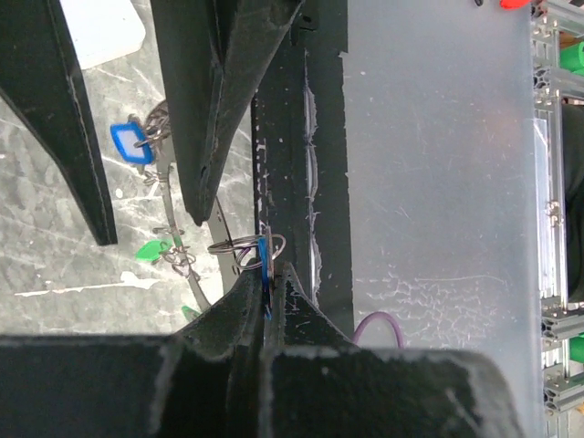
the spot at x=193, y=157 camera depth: 12 cm
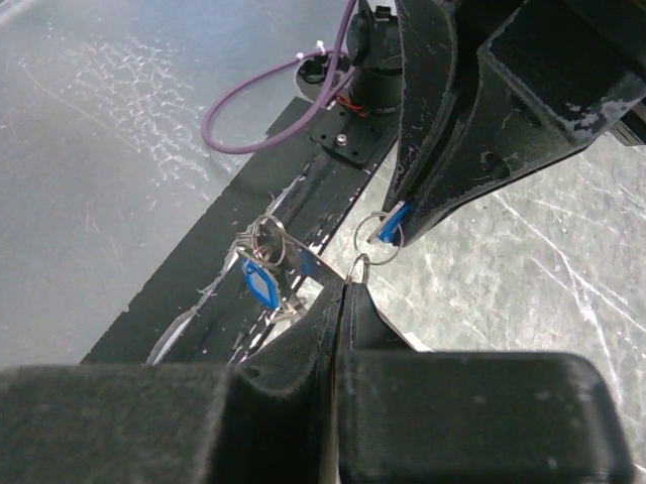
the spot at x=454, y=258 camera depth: 44 cm
